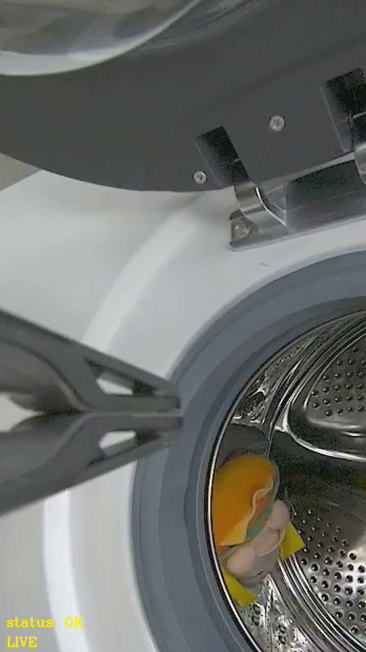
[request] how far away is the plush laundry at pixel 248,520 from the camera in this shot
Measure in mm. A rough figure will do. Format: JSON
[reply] {"value_mm": 522}
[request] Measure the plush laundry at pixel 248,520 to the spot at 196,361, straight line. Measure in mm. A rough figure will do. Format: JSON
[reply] {"value_mm": 242}
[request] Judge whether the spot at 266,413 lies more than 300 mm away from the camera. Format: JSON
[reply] {"value": true}
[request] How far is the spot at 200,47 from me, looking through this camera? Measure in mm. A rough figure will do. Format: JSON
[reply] {"value_mm": 270}
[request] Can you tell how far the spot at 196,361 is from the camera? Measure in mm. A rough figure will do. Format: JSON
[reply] {"value_mm": 373}
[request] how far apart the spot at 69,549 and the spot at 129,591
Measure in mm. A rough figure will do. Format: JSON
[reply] {"value_mm": 69}
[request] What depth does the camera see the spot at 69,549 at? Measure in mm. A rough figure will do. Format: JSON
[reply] {"value_mm": 404}
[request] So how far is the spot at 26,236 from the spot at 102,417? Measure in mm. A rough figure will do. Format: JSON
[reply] {"value_mm": 441}
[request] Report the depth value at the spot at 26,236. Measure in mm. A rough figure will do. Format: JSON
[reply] {"value_mm": 493}
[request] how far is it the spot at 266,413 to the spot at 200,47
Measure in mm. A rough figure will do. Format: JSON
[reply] {"value_mm": 502}
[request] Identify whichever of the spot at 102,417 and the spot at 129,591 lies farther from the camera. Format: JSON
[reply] {"value": "spot at 129,591"}
